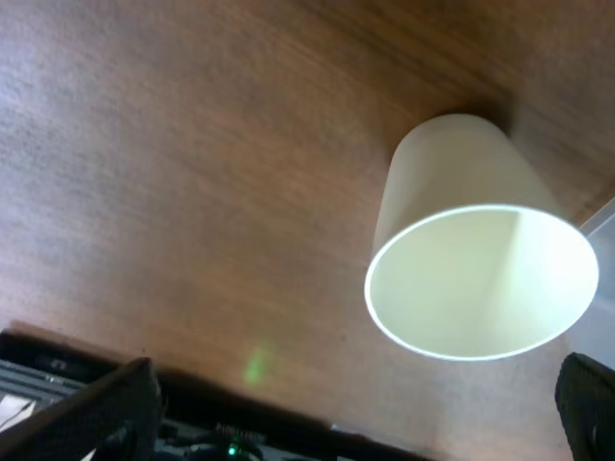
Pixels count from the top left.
forward distance from the fingertips along the gripper's pointing direction to the white cup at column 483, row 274 ... 3.6 in.
required lateral move for the white cup ... Right.
